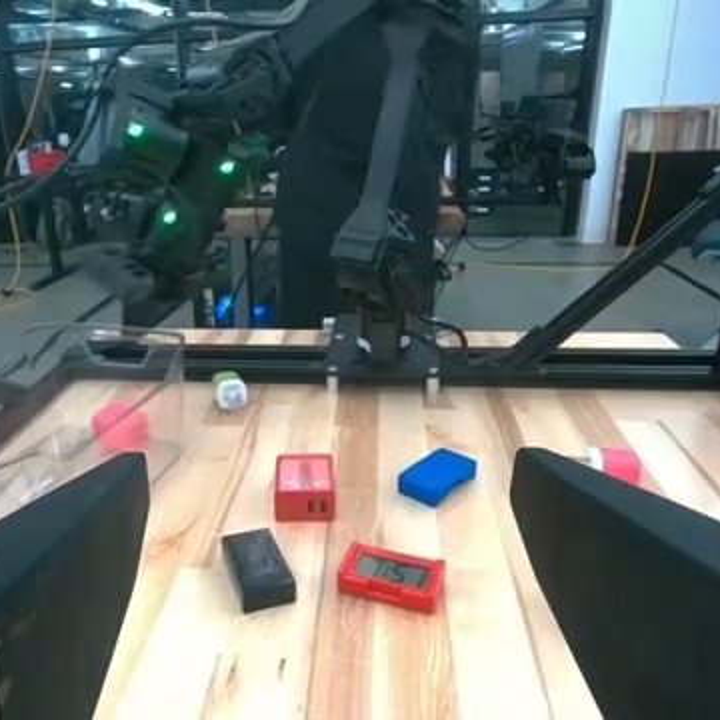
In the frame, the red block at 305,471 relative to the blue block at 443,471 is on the left.
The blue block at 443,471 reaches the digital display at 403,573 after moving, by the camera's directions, 5 cm left, 5 cm down and 11 cm back.
